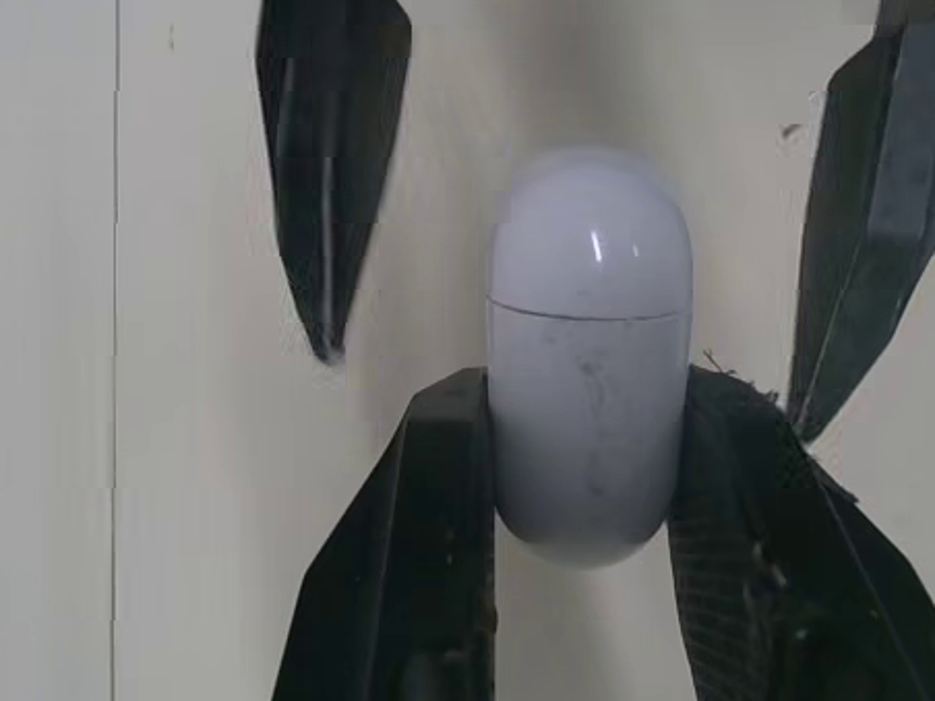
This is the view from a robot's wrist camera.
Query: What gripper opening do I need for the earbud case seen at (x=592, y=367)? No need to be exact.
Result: Around 0.02m across.
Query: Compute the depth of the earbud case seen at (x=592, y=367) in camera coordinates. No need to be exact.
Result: It's 0.08m away.
